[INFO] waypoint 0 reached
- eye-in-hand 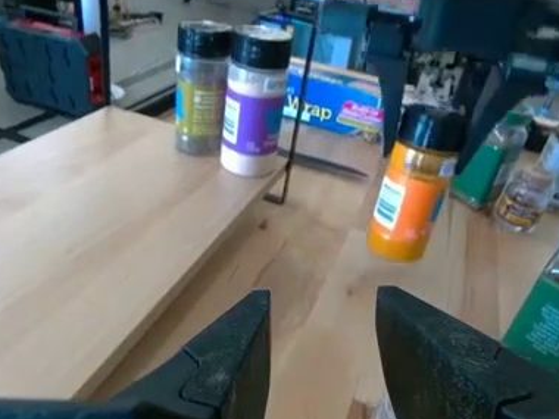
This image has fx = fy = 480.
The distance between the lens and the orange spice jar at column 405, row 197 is thirty-four centimetres.
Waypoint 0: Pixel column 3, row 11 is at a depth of three hundred nine centimetres.
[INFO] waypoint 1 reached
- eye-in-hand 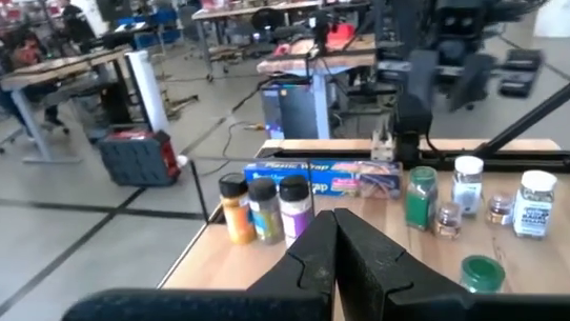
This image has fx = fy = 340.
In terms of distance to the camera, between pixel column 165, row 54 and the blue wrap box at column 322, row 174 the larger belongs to pixel column 165, row 54.
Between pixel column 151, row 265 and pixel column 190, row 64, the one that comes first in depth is pixel column 151, row 265.
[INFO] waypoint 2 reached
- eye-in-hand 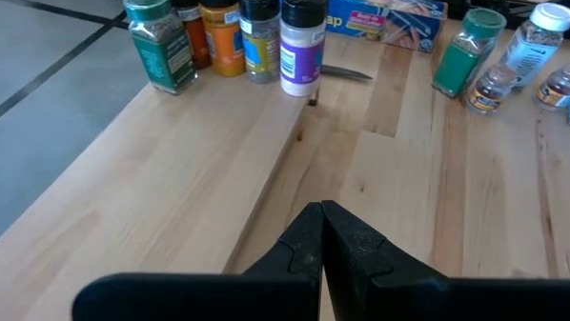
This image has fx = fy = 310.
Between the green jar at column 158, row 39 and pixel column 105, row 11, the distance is two hundred twenty-three centimetres.
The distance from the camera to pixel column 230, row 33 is thirty-five centimetres.
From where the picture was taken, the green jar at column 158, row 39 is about thirty-two centimetres away.
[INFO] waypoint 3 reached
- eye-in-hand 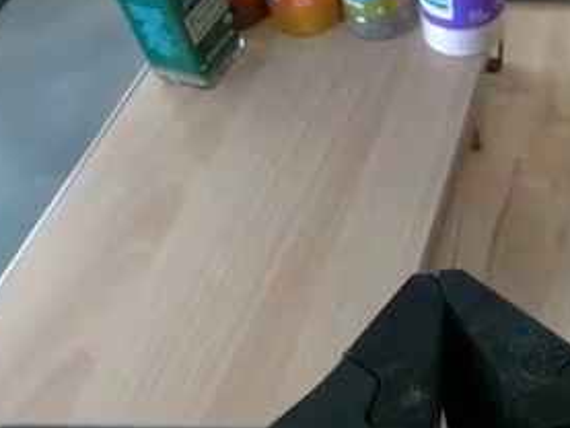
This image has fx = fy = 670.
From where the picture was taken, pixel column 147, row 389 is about twenty-nine centimetres away.
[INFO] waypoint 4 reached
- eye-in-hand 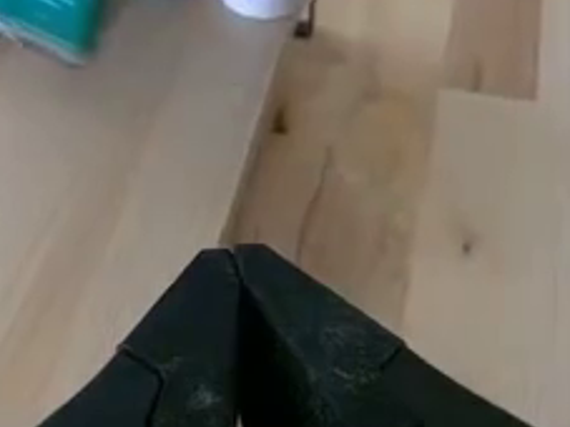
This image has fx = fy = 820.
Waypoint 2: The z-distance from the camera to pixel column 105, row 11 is two hundred seven centimetres.
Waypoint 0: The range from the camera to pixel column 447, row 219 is forty-seven centimetres.
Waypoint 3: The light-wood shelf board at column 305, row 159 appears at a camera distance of thirty-four centimetres.
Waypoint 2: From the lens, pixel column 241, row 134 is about thirty-four centimetres away.
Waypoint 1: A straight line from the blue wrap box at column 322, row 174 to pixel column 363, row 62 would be one hundred forty-nine centimetres long.
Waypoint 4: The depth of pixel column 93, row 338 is twenty-eight centimetres.
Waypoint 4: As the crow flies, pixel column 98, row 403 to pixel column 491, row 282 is thirty centimetres.
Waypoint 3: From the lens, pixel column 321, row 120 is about thirty-six centimetres away.
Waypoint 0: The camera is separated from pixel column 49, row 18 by two hundred thirty-three centimetres.
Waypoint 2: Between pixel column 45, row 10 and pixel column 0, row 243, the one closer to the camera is pixel column 0, row 243.
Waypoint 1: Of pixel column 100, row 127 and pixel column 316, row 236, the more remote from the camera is pixel column 100, row 127.
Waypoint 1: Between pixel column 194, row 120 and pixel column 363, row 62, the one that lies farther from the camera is pixel column 194, row 120.
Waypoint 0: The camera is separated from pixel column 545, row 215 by fifty centimetres.
